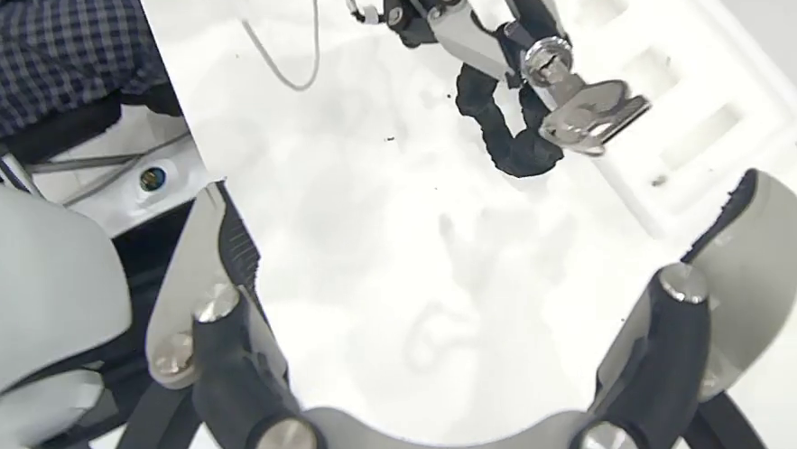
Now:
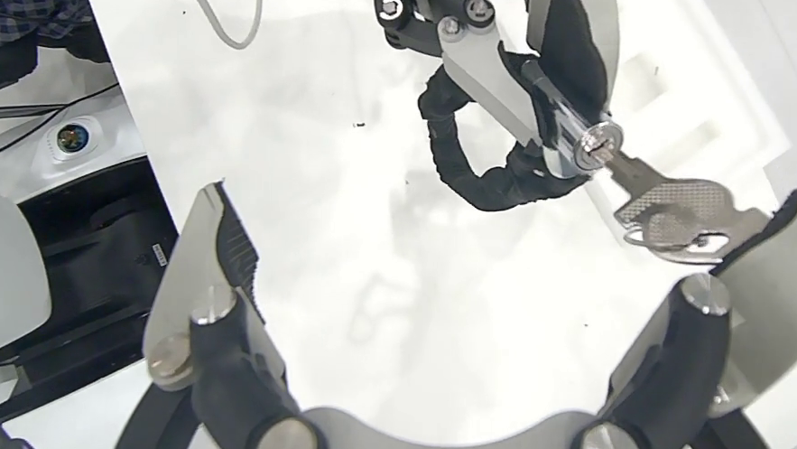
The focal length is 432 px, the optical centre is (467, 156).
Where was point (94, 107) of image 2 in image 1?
[170, 151]
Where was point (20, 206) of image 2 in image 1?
[112, 240]
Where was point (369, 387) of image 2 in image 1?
[414, 385]
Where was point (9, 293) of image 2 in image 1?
[98, 302]
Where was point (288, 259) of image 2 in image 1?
[335, 266]
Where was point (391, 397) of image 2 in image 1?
[435, 395]
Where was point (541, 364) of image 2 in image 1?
[581, 360]
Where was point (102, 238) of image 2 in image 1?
hidden
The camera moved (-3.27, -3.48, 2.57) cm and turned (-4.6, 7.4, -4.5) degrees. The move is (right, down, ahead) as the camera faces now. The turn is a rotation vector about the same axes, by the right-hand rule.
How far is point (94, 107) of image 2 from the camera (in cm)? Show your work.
In image 1: (170, 151)
Lens distortion: too large to triangulate
Depth ≈ 67.6 cm
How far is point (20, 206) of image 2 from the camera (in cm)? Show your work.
In image 1: (112, 240)
Lens distortion: too large to triangulate
Depth ≈ 64.4 cm
